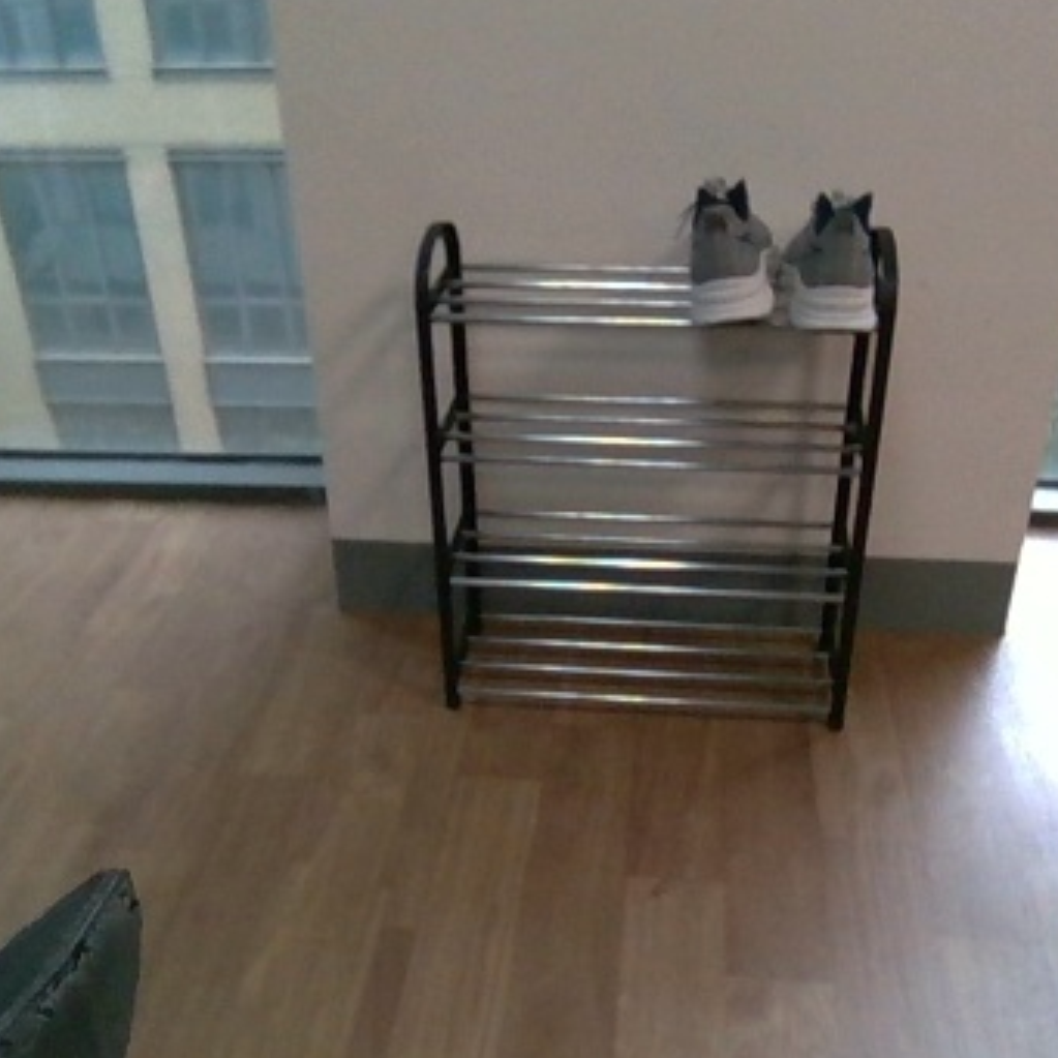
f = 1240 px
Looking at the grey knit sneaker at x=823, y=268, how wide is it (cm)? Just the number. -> 8.4
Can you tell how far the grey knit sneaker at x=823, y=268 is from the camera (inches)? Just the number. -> 47.7
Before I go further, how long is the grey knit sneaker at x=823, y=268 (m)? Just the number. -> 0.132
